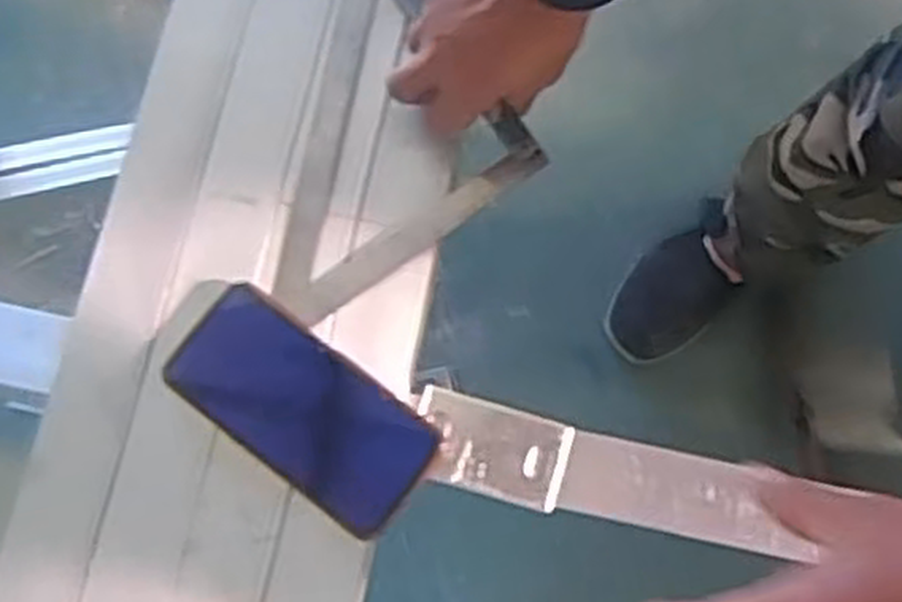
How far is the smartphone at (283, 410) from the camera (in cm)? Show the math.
Opposite edges: (196, 323), (408, 494)
True span across the view ≈ 15.7 cm
Span in the image = √((408 - 196)² + (494 - 323)²) = 272 px
Focal length ≈ 1060 px
Distance = focal length · true span / span in the image = 1060 · 15.7 / 272 = 61.2 cm
